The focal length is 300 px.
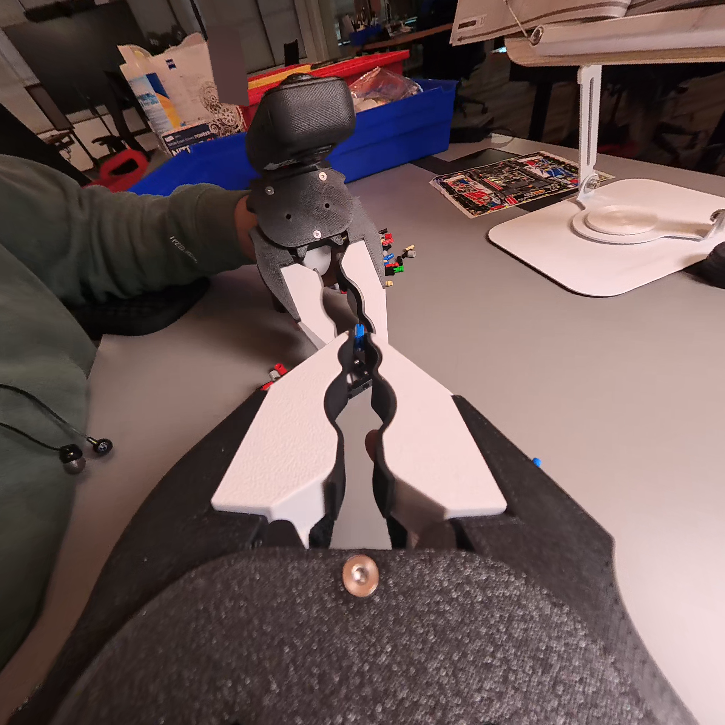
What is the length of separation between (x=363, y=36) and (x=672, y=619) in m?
4.311

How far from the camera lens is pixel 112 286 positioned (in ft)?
1.206

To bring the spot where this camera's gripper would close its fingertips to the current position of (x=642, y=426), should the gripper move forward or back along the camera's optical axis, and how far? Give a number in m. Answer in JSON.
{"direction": "forward", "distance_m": 0.035}

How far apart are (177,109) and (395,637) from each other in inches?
54.78

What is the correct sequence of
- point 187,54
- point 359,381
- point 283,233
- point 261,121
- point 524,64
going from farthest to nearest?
point 187,54
point 524,64
point 359,381
point 283,233
point 261,121

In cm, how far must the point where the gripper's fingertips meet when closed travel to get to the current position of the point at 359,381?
9.7

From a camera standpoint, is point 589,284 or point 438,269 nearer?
point 589,284

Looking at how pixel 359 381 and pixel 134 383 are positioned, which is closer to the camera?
pixel 359 381

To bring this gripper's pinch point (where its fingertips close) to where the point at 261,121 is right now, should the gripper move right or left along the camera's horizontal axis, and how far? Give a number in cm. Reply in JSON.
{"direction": "left", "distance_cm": 5.1}

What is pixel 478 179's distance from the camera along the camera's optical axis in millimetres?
490

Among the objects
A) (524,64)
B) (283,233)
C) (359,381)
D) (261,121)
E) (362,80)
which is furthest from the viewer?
(362,80)

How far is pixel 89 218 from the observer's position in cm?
33.8

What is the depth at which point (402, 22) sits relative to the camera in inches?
119.95

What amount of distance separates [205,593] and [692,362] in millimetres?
303

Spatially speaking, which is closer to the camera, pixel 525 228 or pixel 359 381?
pixel 359 381

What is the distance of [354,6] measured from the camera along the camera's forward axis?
4.876m

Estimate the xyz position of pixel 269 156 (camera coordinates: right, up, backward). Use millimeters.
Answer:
(-53, 117, -172)

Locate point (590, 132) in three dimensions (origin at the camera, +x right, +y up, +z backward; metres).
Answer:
(0.240, 0.243, -0.321)

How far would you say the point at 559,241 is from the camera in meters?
0.329

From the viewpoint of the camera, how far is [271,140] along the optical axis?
15.2cm

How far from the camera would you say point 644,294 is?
0.260m

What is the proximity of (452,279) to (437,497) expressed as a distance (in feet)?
0.976

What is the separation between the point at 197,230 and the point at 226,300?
9.1 cm

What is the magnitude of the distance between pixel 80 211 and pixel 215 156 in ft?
1.316

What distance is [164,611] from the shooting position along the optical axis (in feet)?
0.149

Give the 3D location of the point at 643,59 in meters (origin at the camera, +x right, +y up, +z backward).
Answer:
(0.206, 0.223, -0.223)

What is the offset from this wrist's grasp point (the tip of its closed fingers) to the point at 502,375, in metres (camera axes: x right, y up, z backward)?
(0.107, -0.025, -0.079)
